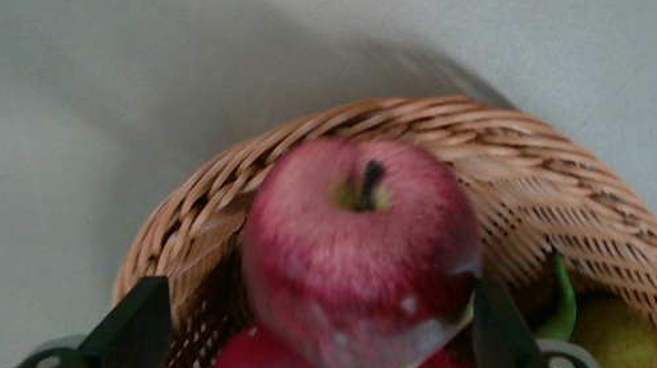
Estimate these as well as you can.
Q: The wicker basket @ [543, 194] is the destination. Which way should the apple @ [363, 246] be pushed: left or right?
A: right
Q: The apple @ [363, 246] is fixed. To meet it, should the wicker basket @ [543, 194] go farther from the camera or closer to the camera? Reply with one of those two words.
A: closer
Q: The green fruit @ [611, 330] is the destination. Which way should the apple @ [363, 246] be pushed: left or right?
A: right
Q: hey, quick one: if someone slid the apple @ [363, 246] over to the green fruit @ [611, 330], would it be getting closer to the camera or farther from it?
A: farther
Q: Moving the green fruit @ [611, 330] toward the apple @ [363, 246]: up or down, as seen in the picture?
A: up
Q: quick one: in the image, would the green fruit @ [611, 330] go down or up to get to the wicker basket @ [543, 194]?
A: up
